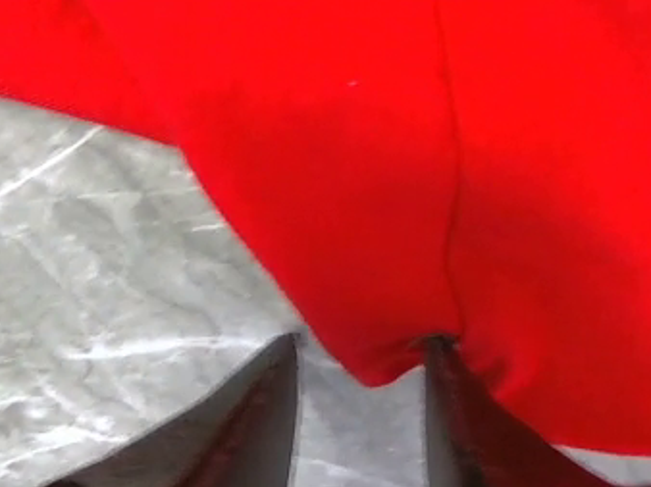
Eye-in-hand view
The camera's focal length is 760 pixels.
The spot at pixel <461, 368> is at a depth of twelve centimetres.
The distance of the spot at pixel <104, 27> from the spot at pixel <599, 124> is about eight centimetres.
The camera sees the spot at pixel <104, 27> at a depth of twelve centimetres.
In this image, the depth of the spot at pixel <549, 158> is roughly thirteen centimetres.
